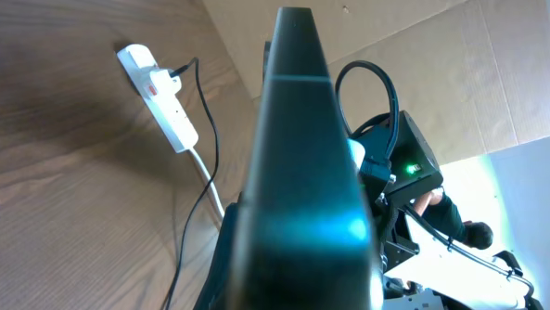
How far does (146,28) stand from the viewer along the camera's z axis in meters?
0.61

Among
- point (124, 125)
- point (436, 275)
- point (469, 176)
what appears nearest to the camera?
point (436, 275)

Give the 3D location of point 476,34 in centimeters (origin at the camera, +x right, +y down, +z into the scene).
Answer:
(49.3, -29.4, 70.9)

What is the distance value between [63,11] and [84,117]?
0.17 metres

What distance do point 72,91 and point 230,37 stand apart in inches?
22.16

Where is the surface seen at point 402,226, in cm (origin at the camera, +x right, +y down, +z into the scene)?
(13.0, 7.2, 30.2)

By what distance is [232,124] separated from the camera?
801mm

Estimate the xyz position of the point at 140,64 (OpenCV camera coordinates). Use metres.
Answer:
(-0.230, -0.155, 0.520)

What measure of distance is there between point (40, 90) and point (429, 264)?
19.75 inches

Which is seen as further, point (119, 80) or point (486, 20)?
point (486, 20)

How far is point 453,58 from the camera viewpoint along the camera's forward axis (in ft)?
2.44

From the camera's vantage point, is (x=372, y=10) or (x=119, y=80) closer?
(x=119, y=80)

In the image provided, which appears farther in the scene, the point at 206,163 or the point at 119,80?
the point at 206,163

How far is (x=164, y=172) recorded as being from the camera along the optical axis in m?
0.53

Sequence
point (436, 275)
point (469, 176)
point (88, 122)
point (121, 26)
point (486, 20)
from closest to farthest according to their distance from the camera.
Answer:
point (436, 275) < point (88, 122) < point (121, 26) < point (486, 20) < point (469, 176)

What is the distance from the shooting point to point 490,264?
0.33m

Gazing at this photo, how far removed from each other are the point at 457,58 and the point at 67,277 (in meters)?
0.89

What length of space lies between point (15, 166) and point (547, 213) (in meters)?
4.28

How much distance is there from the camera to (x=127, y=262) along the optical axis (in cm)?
41.9

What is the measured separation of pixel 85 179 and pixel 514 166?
3814mm

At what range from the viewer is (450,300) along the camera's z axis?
40.1 centimetres

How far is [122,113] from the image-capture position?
49.2cm

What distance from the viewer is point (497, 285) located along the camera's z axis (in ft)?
1.05
